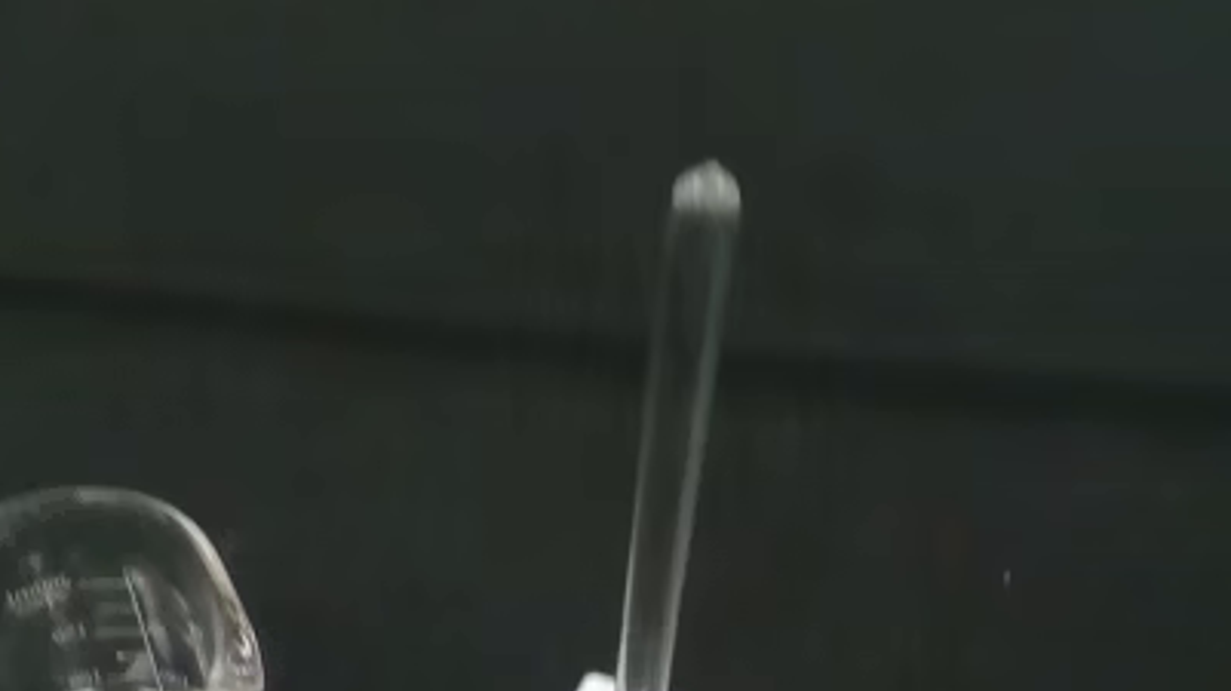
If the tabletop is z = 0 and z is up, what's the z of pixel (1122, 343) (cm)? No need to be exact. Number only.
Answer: 0
